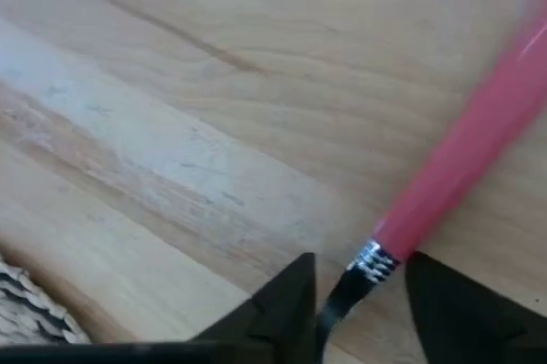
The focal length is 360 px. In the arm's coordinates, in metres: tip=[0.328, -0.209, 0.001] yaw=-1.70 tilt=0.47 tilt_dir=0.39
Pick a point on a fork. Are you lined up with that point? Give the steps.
Fork: at (453, 165)
Spot straight below the gripper: (358, 264)
Error right in the picture ≈ 0.028 m
Error up in the picture ≈ 0.027 m
Picture right, in the arm's axes = (cos(yaw), sin(yaw)) = (cos(-1.70), sin(-1.70)) = (-0.129, -0.992)
Picture up, in the arm's axes = (-sin(yaw), cos(yaw)) = (0.992, -0.129)
Move = error right · picture right + error up · picture up = 0.028 · (-0.129, -0.992) + 0.027 · (0.992, -0.129) = (0.023, -0.031) m
Target = tip + move = (0.328, -0.209) + (0.023, -0.031) = (0.351, -0.240) m
Length of the move = √(0.023² + (-0.031)²) = 0.039 m
Lined up (within 0.02 m)? 0.039 ≥ 0.02, so no
